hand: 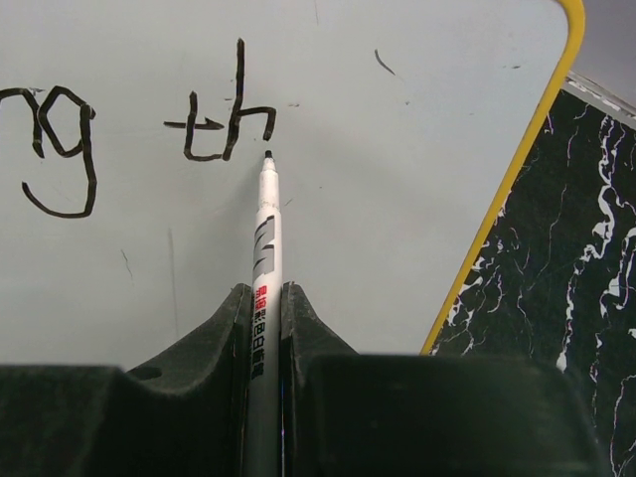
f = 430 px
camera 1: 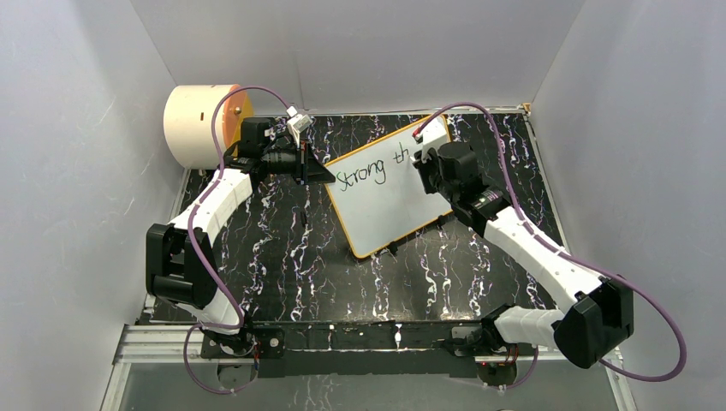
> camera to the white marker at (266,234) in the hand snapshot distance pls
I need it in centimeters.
About 14.6 centimetres
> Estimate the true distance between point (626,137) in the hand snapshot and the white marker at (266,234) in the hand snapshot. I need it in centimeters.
About 53.0 centimetres
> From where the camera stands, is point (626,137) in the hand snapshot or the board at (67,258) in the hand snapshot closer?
The board at (67,258) in the hand snapshot
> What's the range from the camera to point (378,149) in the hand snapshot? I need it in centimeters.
About 19.4 centimetres
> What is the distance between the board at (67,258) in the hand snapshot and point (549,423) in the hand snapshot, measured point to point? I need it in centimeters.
About 22.3 centimetres
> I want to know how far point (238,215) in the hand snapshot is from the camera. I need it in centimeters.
About 20.6 centimetres
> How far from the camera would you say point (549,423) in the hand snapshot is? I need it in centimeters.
About 3.2 centimetres
